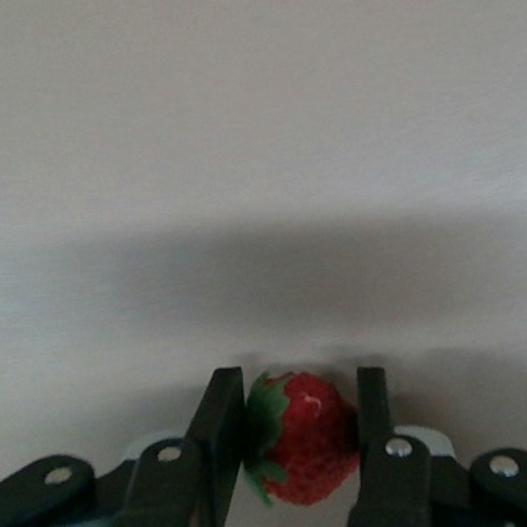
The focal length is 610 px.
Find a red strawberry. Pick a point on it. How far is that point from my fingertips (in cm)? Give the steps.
Where the fingertips would meet: at (299, 400), depth ~ 16.4 cm
Red strawberry: at (301, 450), depth ~ 14.0 cm
Ahead = object depth - fingertip depth = 14.0 - 16.4 = -2.4 cm
Right of the fingertips ~ 0.2 cm
Down from the fingertips ~ 0.3 cm
Straight-line distance = sqrt(ahead**2 + right**2 + down**2) = sqrt((-2.4)**2 + 0.2**2 + 0.3**2) = 2.4 cm
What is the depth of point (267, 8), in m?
0.18
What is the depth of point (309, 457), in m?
0.14
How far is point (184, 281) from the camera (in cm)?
17.8
